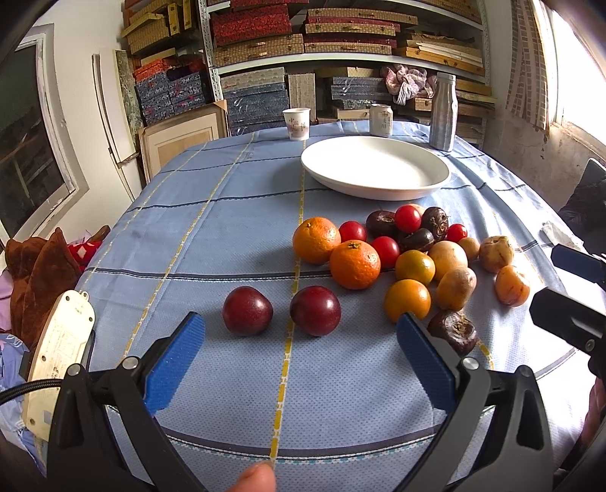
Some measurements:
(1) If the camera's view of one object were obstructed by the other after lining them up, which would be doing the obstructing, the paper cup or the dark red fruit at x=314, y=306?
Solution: the dark red fruit
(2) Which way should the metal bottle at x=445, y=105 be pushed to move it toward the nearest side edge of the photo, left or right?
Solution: right
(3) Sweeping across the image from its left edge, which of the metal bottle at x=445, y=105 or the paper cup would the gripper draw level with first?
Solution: the paper cup
